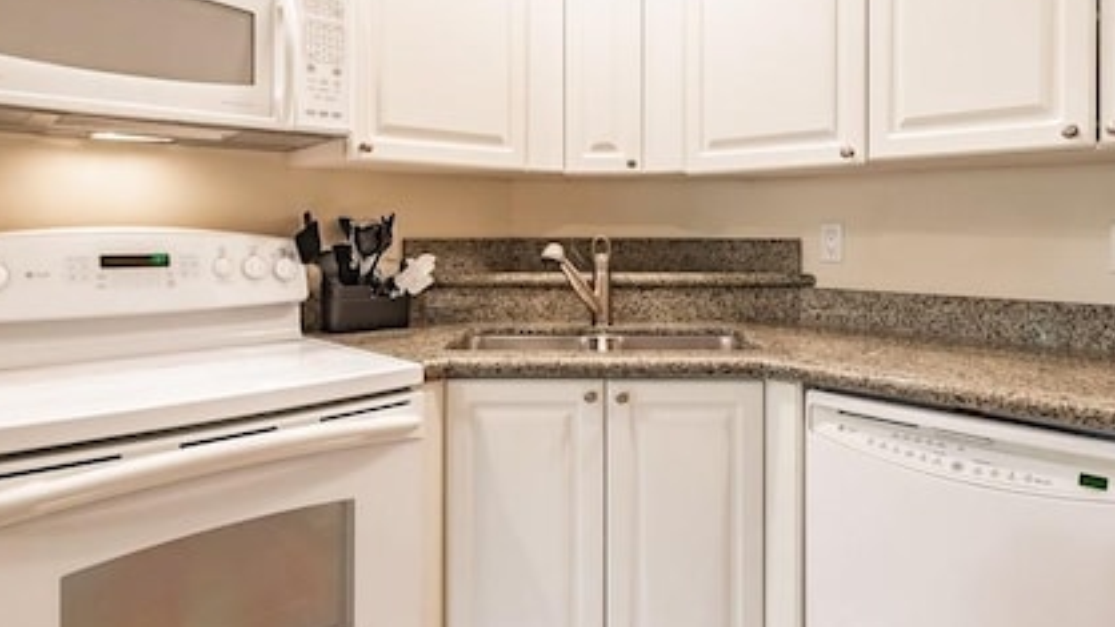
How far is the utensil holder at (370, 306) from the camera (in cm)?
204.5
